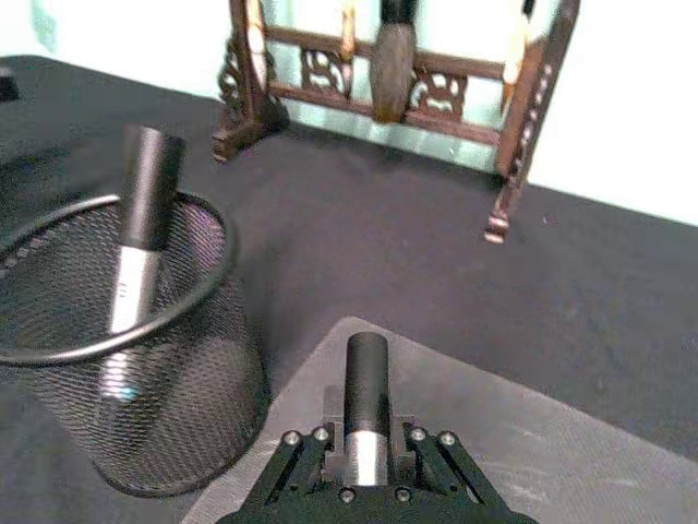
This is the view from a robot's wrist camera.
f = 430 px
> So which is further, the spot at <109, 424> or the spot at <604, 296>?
spot at <604, 296>
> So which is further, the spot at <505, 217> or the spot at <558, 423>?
spot at <505, 217>
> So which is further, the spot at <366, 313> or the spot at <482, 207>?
spot at <482, 207>
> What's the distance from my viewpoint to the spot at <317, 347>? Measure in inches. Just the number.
9.3
